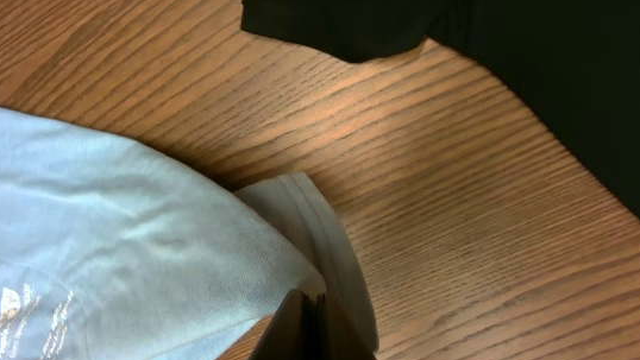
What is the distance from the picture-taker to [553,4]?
0.209 metres

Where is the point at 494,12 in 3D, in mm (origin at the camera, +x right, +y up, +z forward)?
(97, 93, 213)

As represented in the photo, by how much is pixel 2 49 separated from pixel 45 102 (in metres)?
0.050

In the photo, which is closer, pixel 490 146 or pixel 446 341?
pixel 490 146

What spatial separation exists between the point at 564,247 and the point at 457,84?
11.9 centimetres

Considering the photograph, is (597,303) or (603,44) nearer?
(603,44)

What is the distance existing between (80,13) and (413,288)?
0.294m

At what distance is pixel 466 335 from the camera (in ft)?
0.840

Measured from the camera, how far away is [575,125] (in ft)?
0.730

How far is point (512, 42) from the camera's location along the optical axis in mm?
217

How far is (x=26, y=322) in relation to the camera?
0.290 meters

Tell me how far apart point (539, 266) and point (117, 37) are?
1.032 ft

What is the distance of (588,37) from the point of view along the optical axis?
21.2 cm

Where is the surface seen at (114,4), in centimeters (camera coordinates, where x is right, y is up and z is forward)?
(-13.9, 12.0, 25.4)

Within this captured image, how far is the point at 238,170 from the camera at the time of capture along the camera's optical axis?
0.854ft

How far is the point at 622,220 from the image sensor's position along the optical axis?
230 millimetres

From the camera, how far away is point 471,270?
9.78 inches

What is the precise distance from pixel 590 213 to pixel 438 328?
11.7 centimetres

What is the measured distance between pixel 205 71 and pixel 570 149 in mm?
231

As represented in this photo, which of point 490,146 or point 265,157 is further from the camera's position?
point 265,157

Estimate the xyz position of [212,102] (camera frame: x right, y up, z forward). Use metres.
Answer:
(-0.072, 0.052, 0.256)
